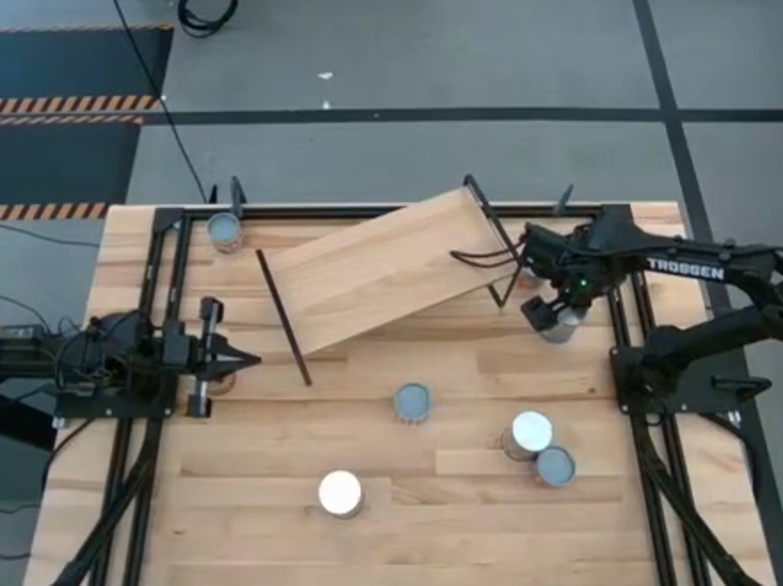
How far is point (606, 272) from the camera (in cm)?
79.6
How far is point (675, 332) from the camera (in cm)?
89.6
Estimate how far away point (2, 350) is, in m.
0.86
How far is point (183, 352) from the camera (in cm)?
79.3
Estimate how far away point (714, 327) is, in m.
0.81
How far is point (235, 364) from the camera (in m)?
0.85
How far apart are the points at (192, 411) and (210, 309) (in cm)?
15.1
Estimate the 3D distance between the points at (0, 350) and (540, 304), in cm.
85.0
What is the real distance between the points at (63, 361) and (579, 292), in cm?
79.6
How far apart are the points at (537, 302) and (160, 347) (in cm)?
59.8
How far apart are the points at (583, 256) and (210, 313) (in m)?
0.55
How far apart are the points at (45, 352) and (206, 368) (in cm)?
25.5
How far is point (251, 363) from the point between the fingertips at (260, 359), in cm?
1.5
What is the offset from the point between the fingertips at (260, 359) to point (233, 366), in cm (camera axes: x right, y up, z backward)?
-3.7, -0.9, 1.1
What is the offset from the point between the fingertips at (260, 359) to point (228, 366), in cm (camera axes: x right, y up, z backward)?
-4.5, -0.9, 1.2
